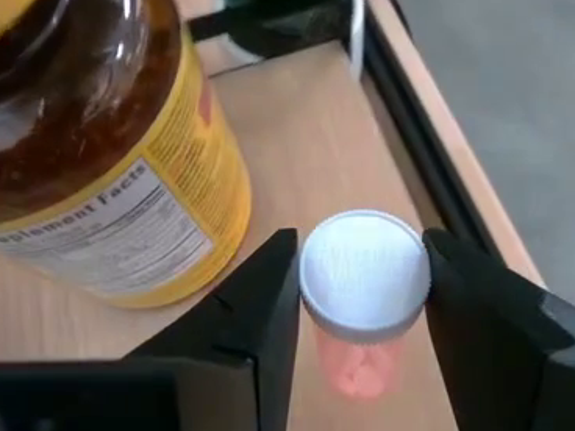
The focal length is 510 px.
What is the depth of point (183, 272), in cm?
15.8
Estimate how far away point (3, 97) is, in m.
0.09
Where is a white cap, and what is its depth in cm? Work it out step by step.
Position in the image: (364, 260)
Edges: (364, 210), (364, 342)
Size in the image = 342 - 210 = 132 px
Physical size ≈ 2.6 cm
Distance from the camera = focal length * physical size / size in the image = 510 * 2.6 / 132 = 10.0 cm
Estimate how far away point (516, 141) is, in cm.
129.4
